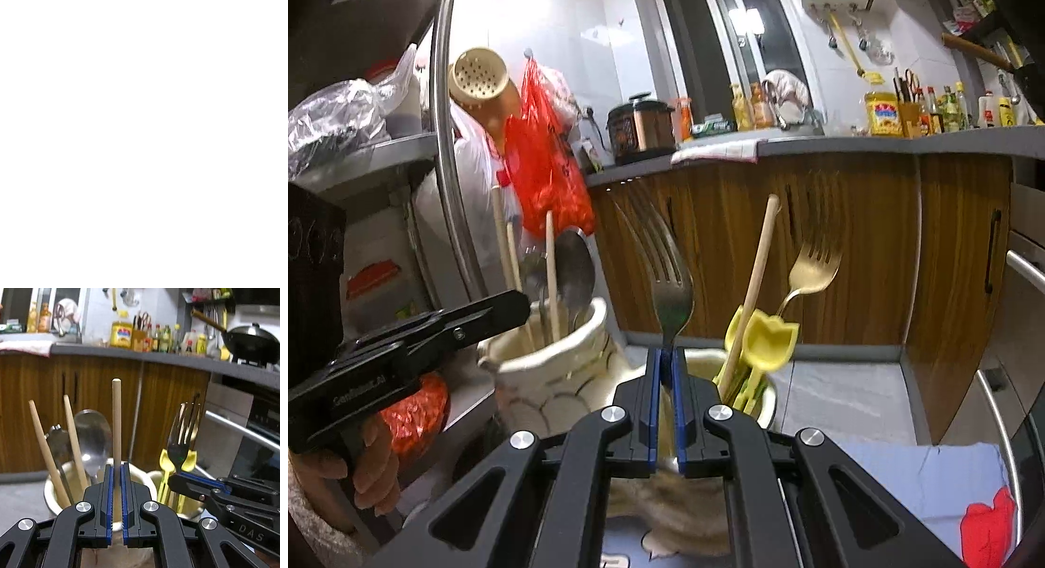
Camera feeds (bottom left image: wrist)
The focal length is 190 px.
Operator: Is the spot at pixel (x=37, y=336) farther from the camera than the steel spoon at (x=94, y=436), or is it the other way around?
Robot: The farther one is the spot at pixel (x=37, y=336).
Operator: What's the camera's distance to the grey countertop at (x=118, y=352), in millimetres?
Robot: Somewhere near 908 millimetres.
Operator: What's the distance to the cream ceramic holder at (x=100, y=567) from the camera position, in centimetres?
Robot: Looks like 10.9 centimetres.
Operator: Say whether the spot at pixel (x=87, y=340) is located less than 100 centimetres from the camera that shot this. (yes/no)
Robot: No
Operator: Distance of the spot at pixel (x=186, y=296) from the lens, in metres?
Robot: The spot at pixel (x=186, y=296) sits about 1.159 metres away.
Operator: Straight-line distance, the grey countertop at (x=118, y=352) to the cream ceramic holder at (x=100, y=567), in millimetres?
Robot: I'd say 940 millimetres.
